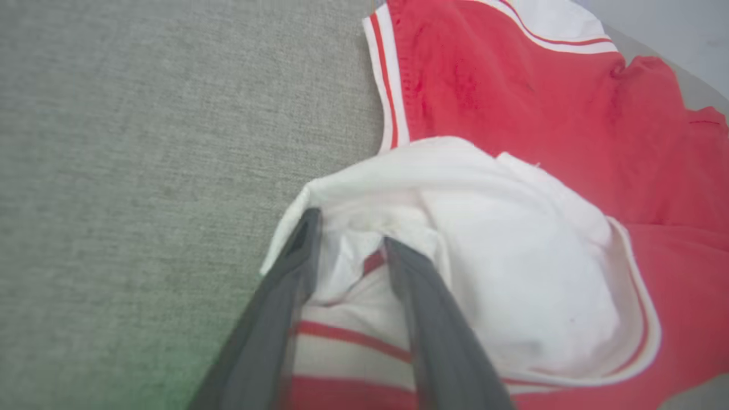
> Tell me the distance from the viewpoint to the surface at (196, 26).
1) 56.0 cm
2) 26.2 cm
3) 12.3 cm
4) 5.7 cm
3)
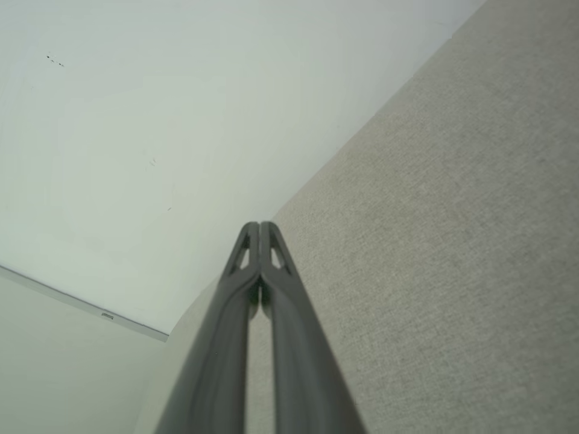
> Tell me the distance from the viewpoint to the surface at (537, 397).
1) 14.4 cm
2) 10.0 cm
1)
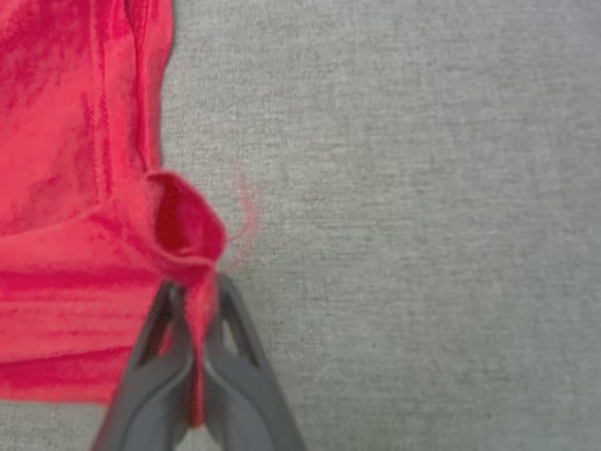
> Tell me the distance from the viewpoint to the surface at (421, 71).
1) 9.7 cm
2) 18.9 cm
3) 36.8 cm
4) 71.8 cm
2)
